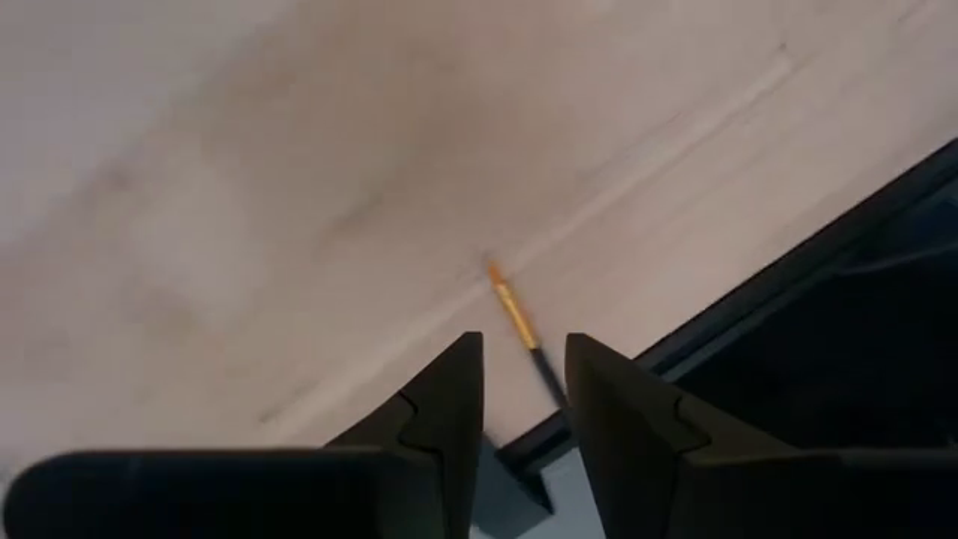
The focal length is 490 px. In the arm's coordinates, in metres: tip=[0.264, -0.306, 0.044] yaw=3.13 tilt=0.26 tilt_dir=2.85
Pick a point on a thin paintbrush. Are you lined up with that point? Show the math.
Thin paintbrush: pixel (514, 312)
Where the gripper would land: (477, 274)
Error right in the image ~ 0.012 m
Error up in the image ~ -0.015 m
Image right, in the arm's axes = (cos(yaw), sin(yaw)) = (cos(3.13), sin(3.13)) = (-1.000, 0.012)
Image up, in the arm's axes = (-sin(yaw), cos(yaw)) = (-0.012, -1.000)
Move = error right * image right + error up * image up = 0.012 * (-1.000, 0.012) + (-0.015) * (-0.012, -1.000) = (-0.012, 0.015) m
New position = tip + move = (0.264, -0.306) + (-0.012, 0.015) = (0.252, -0.291) m
Length of the move = sqrt((-0.012)**2 + 0.015**2) = 0.019 m
Lined up (within 0.02 m)? 0.019 < 0.02, so yes
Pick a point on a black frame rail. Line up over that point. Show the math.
Black frame rail: pixel (779, 285)
Where the gripper would land: (477, 274)
Error right in the image ~ 0.111 m
Error up in the image ~ -0.014 m
Image right, in the arm's axes = (cos(yaw), sin(yaw)) = (cos(3.13), sin(3.13)) = (-1.000, 0.012)
Image up, in the arm's axes = (-sin(yaw), cos(yaw)) = (-0.012, -1.000)
Move = error right * image right + error up * image up = 0.111 * (-1.000, 0.012) + (-0.014) * (-0.012, -1.000) = (-0.111, 0.015) m
New position = tip + move = (0.264, -0.306) + (-0.111, 0.015) = (0.153, -0.291) m
Length of the move = sqrt((-0.111)**2 + 0.015**2) = 0.112 m
Lined up to begin with (within 0.02 m)? 0.112 >= 0.02, so no
